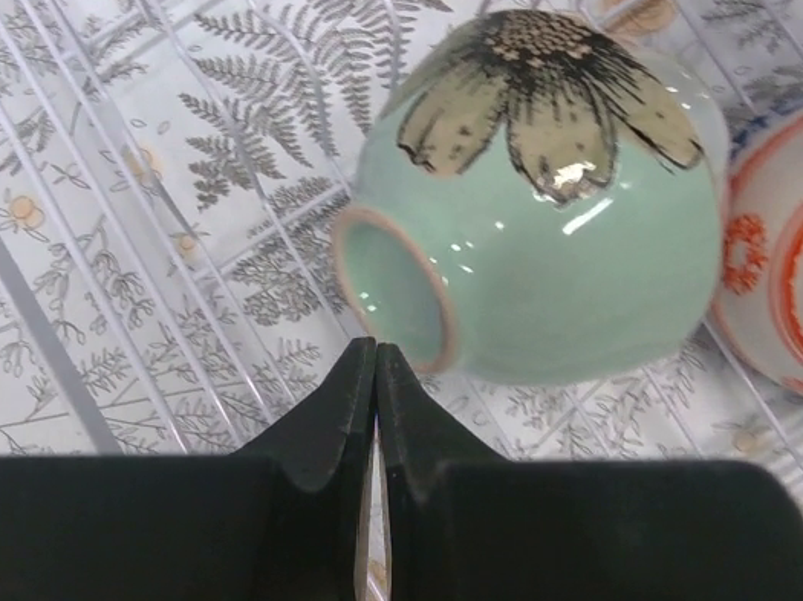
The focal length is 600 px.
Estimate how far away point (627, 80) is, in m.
0.143
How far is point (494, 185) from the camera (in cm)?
14.1
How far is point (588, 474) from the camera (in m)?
0.034
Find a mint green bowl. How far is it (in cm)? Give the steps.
Position in the image: (493, 280)
Opposite edges: (335, 224), (718, 216)
Size in the image = sqrt((718 - 335)^2 + (224 - 216)^2) = 383 px
True size: about 9.8 cm
Distance = focal length * true size / size in the image = 600 * 9.8 / 383 = 15.4 cm
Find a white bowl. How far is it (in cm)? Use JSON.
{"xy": [799, 298], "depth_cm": 17.9}
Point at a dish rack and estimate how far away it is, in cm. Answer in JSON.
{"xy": [146, 300], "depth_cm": 26.5}
